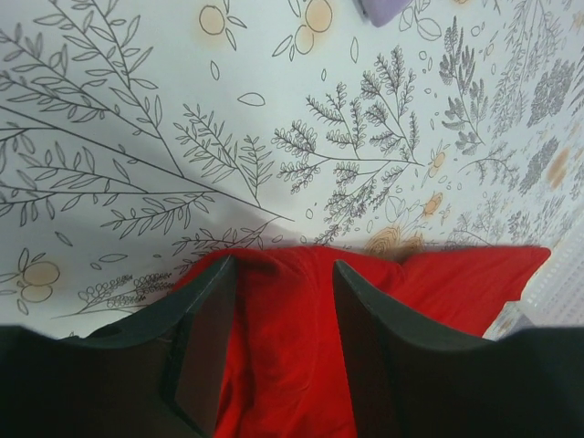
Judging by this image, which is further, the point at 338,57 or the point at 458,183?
the point at 458,183

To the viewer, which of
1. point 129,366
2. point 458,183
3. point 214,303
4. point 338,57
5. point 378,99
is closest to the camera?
point 129,366

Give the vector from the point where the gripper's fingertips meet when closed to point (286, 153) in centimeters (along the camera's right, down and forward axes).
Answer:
(0.2, -4.7, 0.3)

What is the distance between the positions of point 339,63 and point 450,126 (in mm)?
108

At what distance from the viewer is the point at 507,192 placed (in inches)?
13.26

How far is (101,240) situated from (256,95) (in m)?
0.075

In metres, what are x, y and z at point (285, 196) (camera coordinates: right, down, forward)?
(0.000, -0.012, 0.164)

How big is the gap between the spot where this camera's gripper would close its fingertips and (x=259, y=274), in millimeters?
19

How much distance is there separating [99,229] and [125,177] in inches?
0.80

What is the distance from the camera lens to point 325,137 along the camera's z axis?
161 millimetres

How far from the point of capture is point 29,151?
3.82 inches

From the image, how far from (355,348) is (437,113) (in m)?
0.158

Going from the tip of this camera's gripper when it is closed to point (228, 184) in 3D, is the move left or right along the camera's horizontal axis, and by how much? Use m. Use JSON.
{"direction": "left", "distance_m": 0.021}

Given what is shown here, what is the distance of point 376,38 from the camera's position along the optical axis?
0.491 ft

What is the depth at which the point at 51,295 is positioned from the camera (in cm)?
12.1

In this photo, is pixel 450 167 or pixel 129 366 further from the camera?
pixel 450 167

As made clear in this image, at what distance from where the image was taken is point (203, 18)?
10.7cm

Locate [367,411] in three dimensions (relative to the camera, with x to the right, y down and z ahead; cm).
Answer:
(2.0, 4.5, 8.5)

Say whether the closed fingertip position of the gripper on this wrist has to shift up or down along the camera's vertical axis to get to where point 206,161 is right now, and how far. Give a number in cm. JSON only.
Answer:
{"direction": "up", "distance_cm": 4.0}

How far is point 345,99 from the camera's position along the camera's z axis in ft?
0.514

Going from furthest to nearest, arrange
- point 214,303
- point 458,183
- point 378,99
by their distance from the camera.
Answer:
point 458,183 → point 378,99 → point 214,303

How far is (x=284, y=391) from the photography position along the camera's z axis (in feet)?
0.631

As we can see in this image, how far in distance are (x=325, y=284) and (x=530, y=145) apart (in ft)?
0.813

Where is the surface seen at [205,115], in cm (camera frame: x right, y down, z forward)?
(-2.7, -3.7, 12.2)

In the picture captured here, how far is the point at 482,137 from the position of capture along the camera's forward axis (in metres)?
0.250

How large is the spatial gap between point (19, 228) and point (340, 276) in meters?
0.101

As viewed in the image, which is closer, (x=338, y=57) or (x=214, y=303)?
(x=214, y=303)
